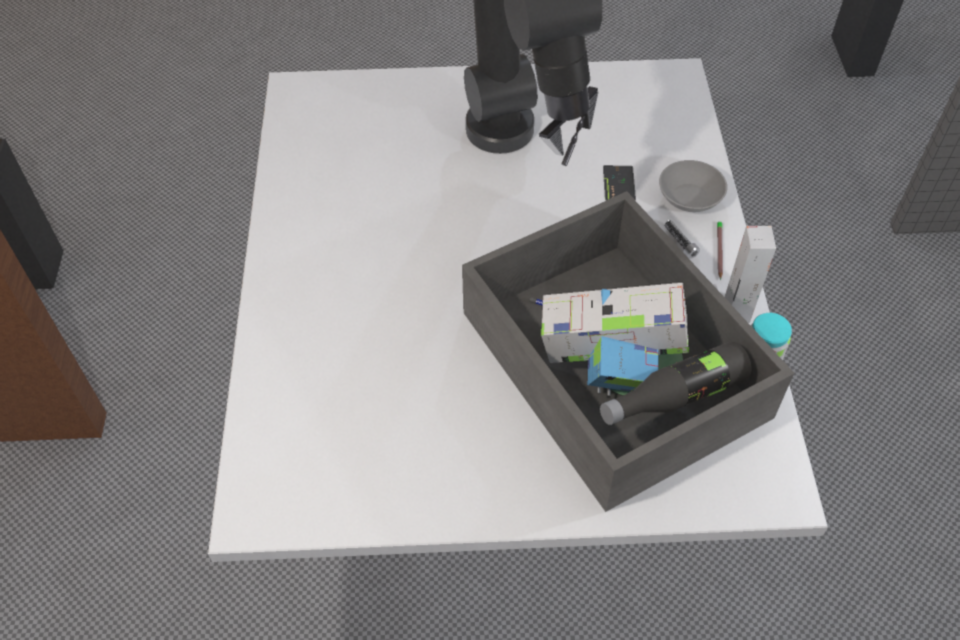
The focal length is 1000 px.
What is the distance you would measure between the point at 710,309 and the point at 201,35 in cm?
243.8

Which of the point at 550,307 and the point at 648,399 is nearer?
the point at 648,399

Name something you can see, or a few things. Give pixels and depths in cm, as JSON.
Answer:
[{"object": "box", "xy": [750, 269], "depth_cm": 147.4}, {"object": "bowl", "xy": [692, 185], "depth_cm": 175.4}]

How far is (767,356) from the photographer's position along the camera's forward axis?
139.9 cm

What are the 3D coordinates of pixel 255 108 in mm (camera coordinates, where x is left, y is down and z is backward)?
(700, -659, -3127)

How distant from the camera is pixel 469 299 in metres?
1.54

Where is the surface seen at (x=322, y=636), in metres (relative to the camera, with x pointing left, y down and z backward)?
(0.335, 0.672, -2.130)

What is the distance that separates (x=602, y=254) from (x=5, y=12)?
2.71 meters

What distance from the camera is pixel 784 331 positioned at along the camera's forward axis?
144.5cm

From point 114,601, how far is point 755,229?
1.58 metres

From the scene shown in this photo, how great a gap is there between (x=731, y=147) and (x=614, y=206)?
1.57 meters

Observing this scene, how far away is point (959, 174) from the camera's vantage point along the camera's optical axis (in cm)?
261.1

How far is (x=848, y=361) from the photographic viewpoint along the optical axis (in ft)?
8.34

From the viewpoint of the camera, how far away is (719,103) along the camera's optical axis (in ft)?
10.26

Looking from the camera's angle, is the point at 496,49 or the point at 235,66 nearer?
the point at 496,49

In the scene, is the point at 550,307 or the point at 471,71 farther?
the point at 471,71

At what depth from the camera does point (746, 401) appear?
1.36 meters

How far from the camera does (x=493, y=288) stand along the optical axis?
156.5cm
